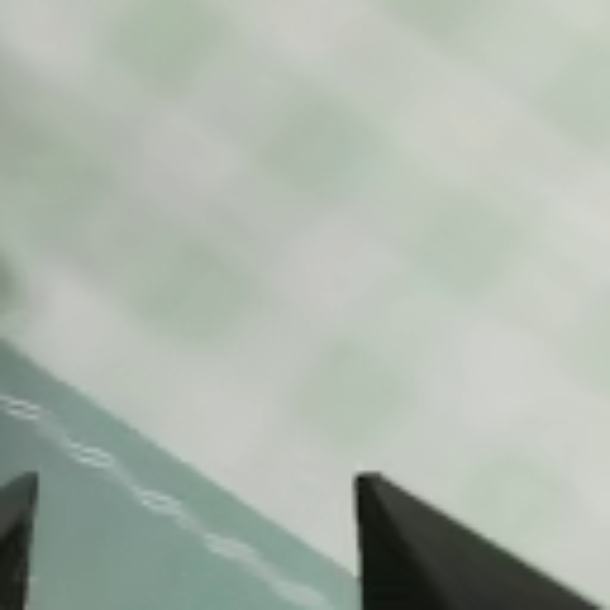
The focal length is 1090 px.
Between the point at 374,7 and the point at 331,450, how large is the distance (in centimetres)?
18.2

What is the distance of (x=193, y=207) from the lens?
1.466ft

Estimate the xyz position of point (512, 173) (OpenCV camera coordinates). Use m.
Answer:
(0.083, -0.053, 0.453)

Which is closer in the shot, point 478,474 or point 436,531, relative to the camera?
point 436,531

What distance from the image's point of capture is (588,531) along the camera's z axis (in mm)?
461

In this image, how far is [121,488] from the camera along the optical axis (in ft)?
1.473

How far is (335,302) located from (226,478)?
0.282 feet

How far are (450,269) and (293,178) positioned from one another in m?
0.074

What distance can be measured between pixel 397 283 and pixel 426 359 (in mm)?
33

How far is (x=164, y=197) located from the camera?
44.6 cm

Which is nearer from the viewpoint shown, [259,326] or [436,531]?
[436,531]

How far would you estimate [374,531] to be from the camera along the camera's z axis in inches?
7.20

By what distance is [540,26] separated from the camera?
45.4 cm

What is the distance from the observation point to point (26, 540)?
0.591 ft

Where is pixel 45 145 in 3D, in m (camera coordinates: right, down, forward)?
(-0.107, -0.066, 0.442)

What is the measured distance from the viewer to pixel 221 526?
0.452 meters

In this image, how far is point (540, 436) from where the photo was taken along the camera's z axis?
1.504 ft

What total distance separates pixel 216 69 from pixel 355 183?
7.3cm

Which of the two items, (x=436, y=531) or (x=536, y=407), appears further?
(x=536, y=407)

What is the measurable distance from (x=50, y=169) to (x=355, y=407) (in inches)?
6.28

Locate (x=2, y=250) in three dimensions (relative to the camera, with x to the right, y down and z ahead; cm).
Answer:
(-12.5, -2.3, 44.2)
